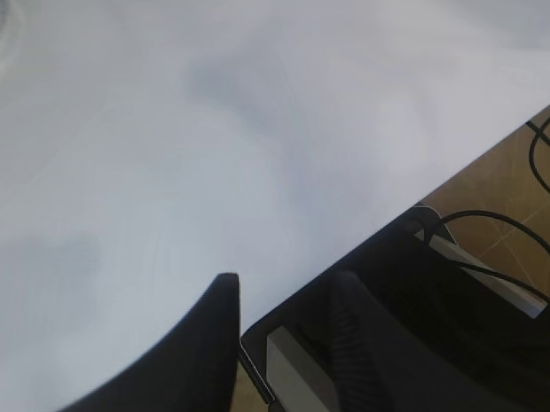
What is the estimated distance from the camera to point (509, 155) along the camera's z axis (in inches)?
46.90

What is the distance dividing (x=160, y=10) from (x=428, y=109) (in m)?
0.214

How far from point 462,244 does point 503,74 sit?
903 mm

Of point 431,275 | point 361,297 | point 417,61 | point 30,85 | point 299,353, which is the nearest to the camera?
point 361,297

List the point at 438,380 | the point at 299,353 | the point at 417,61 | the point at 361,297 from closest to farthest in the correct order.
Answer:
the point at 438,380 < the point at 361,297 < the point at 417,61 < the point at 299,353

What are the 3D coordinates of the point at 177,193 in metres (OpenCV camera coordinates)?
(-0.069, -0.009, 0.309)

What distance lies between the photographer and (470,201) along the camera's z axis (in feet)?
3.844

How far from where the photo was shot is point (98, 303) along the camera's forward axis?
29.8cm

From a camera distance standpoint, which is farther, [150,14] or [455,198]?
[455,198]

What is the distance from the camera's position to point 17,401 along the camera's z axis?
11.37 inches

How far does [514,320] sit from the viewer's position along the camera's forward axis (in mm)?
551

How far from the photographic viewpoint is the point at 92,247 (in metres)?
0.299

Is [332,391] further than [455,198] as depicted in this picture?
No

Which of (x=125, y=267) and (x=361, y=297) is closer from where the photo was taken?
(x=361, y=297)

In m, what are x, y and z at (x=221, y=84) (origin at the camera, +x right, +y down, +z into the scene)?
(-0.039, -0.089, 0.316)

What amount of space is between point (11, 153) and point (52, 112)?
1.49 inches

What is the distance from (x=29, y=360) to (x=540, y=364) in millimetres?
484

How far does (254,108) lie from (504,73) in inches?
8.08

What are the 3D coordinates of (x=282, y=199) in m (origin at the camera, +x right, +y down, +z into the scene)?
(0.006, -0.005, 0.319)

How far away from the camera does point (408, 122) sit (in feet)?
1.102

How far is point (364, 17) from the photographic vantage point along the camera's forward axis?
333mm

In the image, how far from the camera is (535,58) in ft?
1.162

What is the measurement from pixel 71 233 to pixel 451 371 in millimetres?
278
